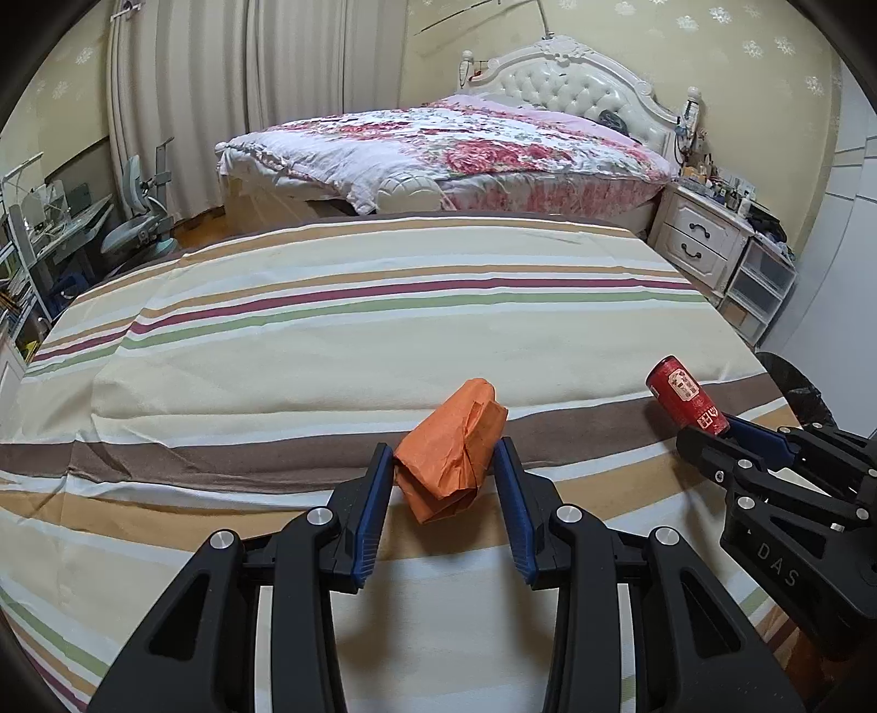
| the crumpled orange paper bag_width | 3 cm |
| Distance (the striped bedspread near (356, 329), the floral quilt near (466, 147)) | 60 cm |
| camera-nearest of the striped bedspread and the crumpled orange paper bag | the crumpled orange paper bag |
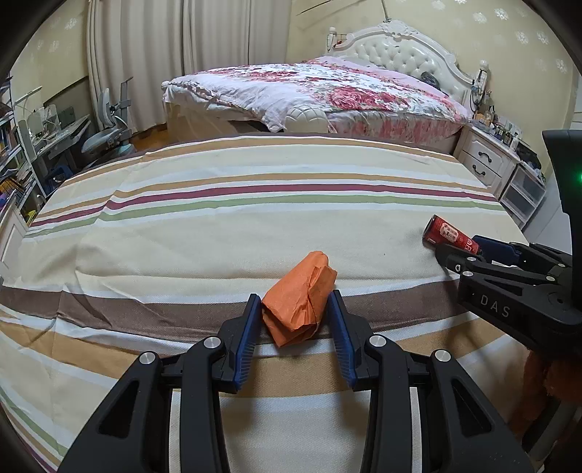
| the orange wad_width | 3 cm |
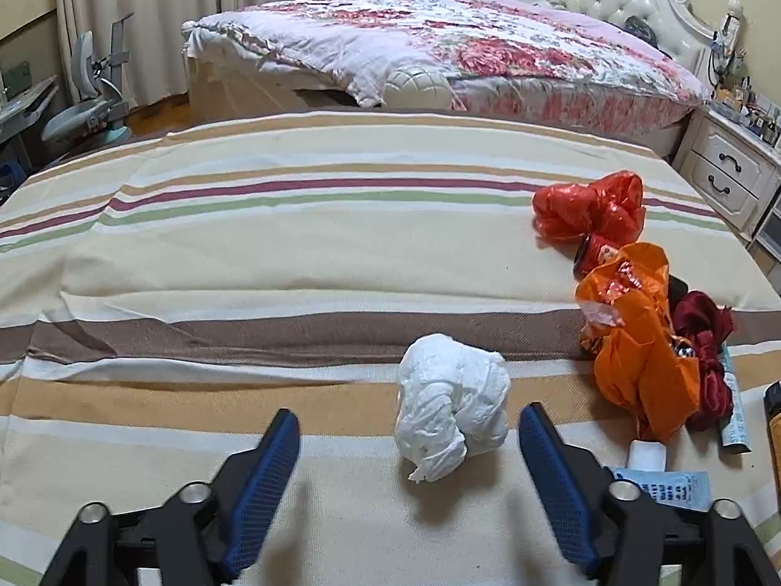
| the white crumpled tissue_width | 4 cm |
